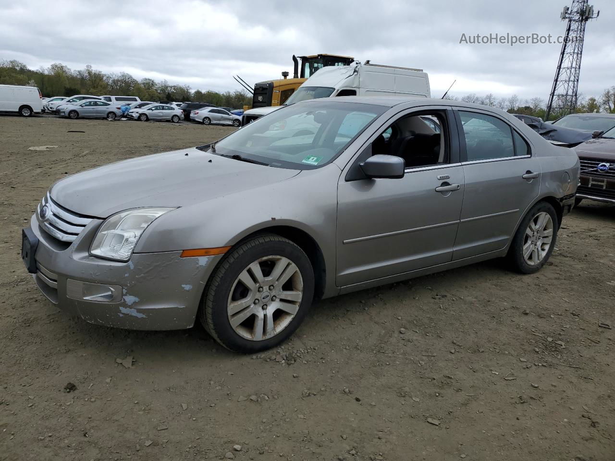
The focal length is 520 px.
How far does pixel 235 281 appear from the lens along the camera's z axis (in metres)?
3.01

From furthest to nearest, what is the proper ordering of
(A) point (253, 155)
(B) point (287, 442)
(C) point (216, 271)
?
1. (A) point (253, 155)
2. (C) point (216, 271)
3. (B) point (287, 442)

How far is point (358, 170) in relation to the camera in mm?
3504

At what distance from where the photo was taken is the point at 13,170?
30.5ft

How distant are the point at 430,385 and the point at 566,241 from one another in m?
4.21

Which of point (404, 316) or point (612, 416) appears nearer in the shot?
point (612, 416)

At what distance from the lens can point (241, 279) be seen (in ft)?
9.96

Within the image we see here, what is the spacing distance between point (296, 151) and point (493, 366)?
197 cm

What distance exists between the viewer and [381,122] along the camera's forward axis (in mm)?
3768

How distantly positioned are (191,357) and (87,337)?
2.34ft

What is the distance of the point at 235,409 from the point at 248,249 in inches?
34.7

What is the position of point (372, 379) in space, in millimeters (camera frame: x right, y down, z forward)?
(382, 881, 3049)

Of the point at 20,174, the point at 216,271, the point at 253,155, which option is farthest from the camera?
the point at 20,174

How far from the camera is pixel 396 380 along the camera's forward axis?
3.06m

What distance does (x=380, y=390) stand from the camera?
2.95 m

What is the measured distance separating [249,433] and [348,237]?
1453mm

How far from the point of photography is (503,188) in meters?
4.38

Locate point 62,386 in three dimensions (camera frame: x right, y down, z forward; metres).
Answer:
(-1.33, 0.85, 2.81)

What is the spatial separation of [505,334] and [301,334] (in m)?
1.48

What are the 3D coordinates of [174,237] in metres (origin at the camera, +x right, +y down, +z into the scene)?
(-0.72, 0.04, 2.80)

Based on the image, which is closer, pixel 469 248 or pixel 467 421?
pixel 467 421

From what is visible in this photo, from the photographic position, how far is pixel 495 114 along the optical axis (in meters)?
4.63

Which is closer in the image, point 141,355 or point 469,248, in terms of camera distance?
point 141,355
